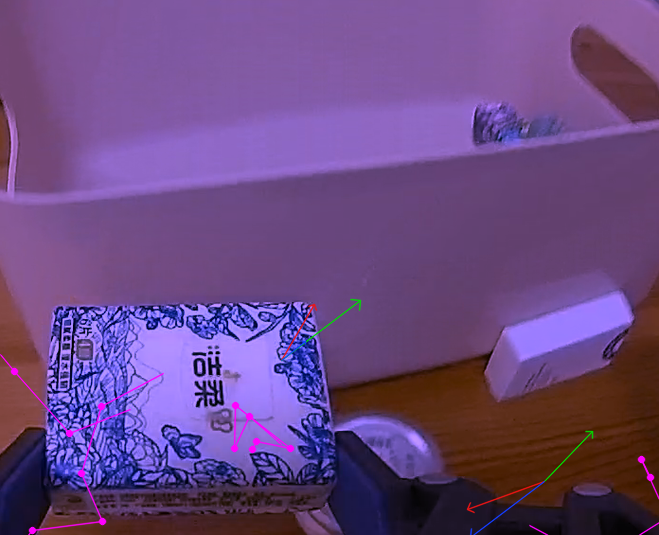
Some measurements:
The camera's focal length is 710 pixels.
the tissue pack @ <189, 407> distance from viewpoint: 140 millimetres
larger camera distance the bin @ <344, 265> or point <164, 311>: the bin @ <344, 265>
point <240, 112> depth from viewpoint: 386 millimetres
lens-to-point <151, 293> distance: 200 millimetres
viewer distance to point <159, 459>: 132 millimetres
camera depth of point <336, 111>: 404 millimetres
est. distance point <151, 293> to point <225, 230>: 32 millimetres
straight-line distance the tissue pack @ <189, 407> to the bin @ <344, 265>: 84 millimetres
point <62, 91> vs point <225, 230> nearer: point <225, 230>
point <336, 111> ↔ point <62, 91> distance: 156 millimetres
